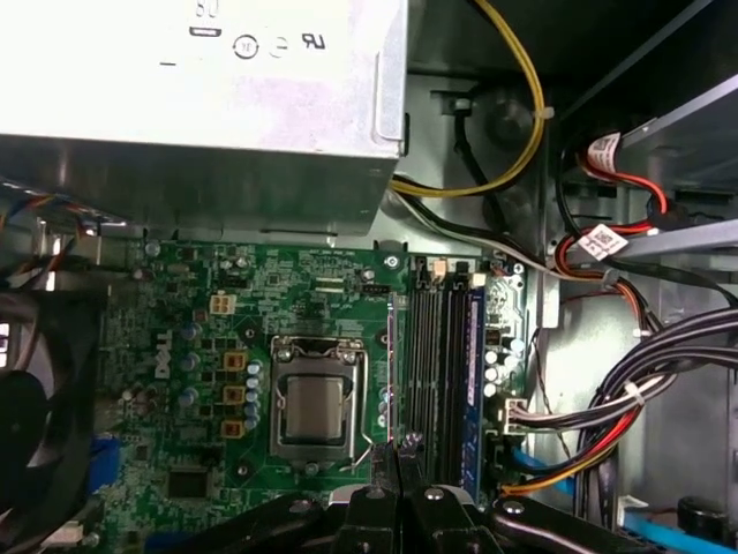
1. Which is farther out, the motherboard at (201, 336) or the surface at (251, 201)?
the motherboard at (201, 336)
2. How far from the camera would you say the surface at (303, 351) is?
25 centimetres
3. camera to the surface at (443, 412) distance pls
25 centimetres
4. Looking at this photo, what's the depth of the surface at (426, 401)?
25 centimetres
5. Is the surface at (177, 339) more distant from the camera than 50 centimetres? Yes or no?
no
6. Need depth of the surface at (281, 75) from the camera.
12 centimetres
